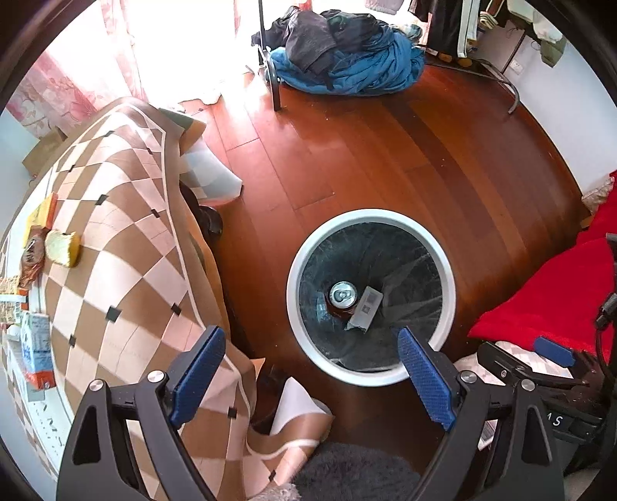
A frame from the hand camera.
For this photo, is the surface at (201, 224) or the surface at (152, 160) closer to the camera?
Of the surface at (201, 224) and the surface at (152, 160), the lower depth value goes to the surface at (152, 160).

Quick one: depth of the surface at (183, 391)?
The z-distance from the camera to the surface at (183, 391) is 6.6cm.

What's farther from the viewpoint: the surface at (296, 281) or the surface at (379, 316)?
Of the surface at (296, 281) and the surface at (379, 316), the more distant from the viewpoint is the surface at (379, 316).

Which is nearest the camera out of the surface at (153, 163) and the surface at (395, 75)?
Between the surface at (395, 75) and the surface at (153, 163), the nearer to the camera turns out to be the surface at (153, 163).

Measure the straight-line distance from the surface at (395, 75) to the surface at (296, 281).
Taking depth into account, the surface at (395, 75) and the surface at (296, 281) are 81.7cm apart.

Judging from the image, how far is the surface at (201, 224) from the surface at (153, 163)?
Going straight from the surface at (201, 224) to the surface at (153, 163) covers 30.2cm.

Determine the distance from the surface at (183, 391) to the surface at (379, 316).
The straight-line distance between the surface at (183, 391) and the surface at (379, 316) is 51.2cm.

